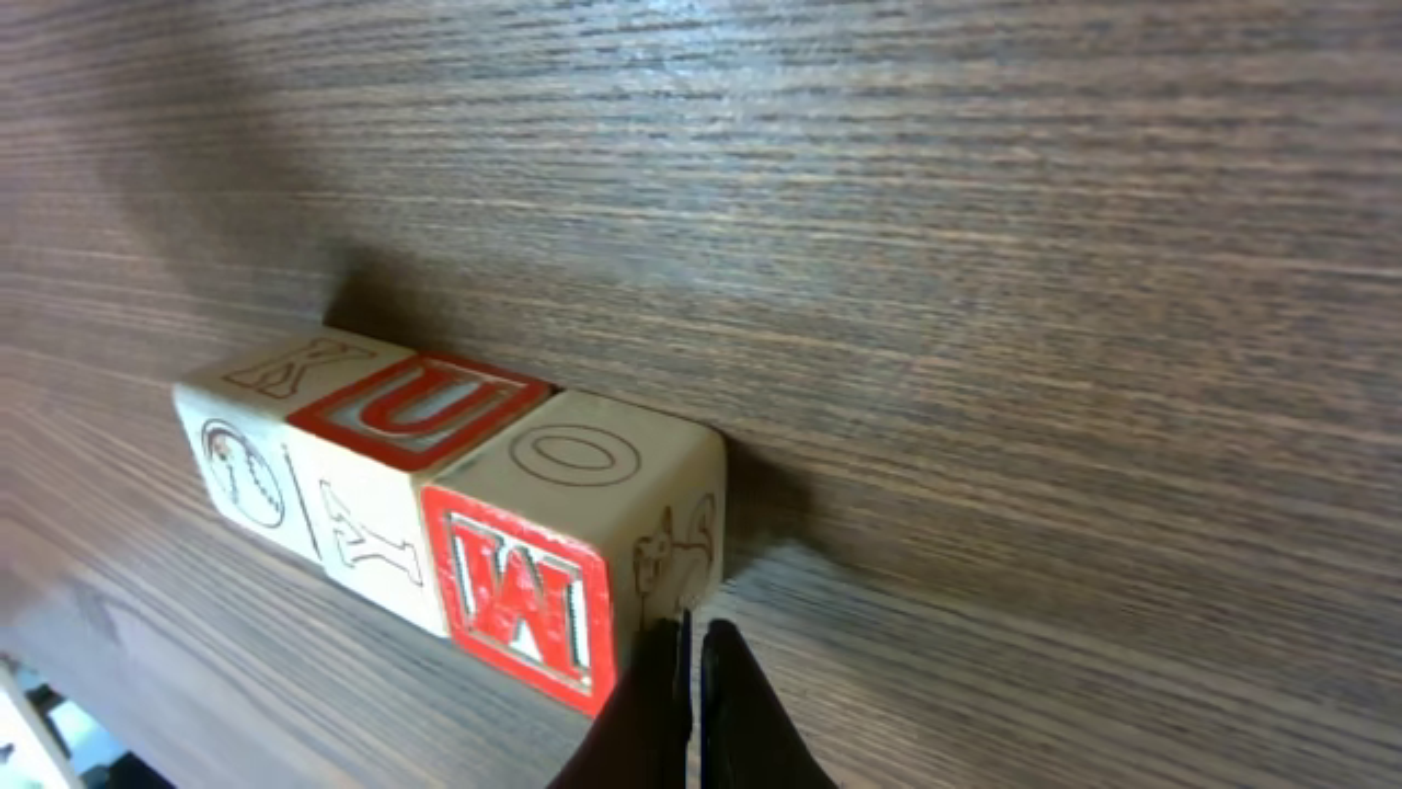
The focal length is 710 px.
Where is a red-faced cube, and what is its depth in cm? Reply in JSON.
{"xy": [577, 511], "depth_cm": 8.6}
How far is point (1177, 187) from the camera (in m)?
0.07
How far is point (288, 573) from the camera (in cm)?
20.2
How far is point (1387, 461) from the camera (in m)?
0.07
